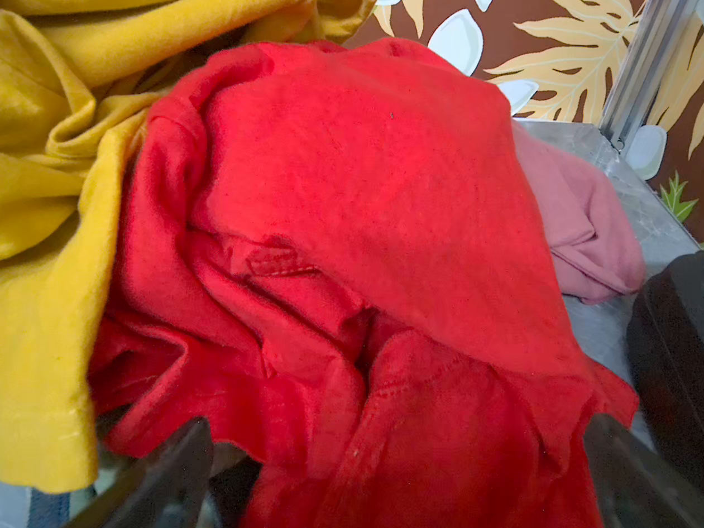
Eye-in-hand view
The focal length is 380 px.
Question: Which side edge of the frame is the mustard-yellow cloth at (42, 8) farthest from: right or left?
Answer: right

Question: Would swinging the camera left bring the mustard-yellow cloth at (42, 8) closer to the middle of the image?
Answer: yes

